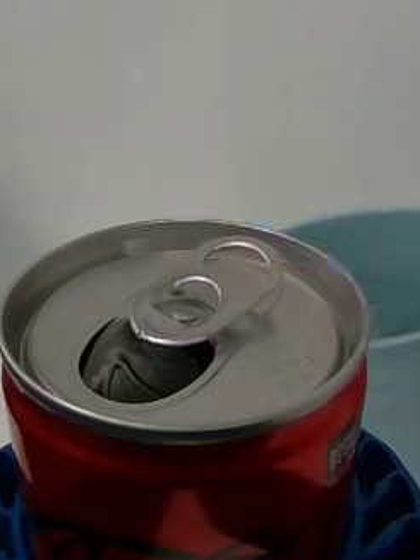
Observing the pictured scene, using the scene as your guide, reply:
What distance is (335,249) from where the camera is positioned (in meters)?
0.446

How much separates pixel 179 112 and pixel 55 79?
20.8 cm

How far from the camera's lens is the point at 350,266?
1.459 feet

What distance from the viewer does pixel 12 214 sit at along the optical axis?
986 mm

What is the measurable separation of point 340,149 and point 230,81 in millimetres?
113

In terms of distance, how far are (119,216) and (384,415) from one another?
0.497 m

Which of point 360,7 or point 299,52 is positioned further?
point 299,52

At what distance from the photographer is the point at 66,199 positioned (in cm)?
83.8

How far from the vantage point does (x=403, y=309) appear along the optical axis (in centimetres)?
43.6

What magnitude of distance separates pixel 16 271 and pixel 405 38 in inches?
31.87

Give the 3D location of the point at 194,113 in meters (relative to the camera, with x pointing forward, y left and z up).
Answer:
(0.583, 0.014, 0.146)

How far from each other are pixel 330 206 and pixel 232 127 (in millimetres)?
109

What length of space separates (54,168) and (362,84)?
484 mm

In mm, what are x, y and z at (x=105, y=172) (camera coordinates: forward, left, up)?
(737, 116, 120)

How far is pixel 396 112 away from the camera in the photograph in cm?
43.5

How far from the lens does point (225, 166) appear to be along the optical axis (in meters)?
0.586

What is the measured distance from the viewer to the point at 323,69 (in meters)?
0.462

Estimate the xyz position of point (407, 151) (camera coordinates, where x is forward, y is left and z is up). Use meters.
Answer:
(0.443, -0.129, 0.085)

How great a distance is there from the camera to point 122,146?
692 mm
